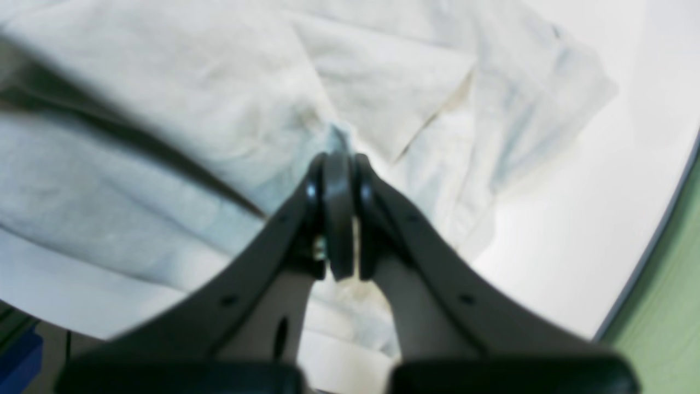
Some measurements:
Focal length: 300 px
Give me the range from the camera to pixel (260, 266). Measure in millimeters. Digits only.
68

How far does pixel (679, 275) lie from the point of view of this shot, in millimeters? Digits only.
216

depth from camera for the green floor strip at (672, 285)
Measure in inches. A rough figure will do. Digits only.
9

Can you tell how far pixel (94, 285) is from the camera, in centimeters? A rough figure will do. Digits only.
14

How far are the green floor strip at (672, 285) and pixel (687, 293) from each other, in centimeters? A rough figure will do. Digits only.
2

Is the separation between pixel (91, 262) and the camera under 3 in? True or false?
False

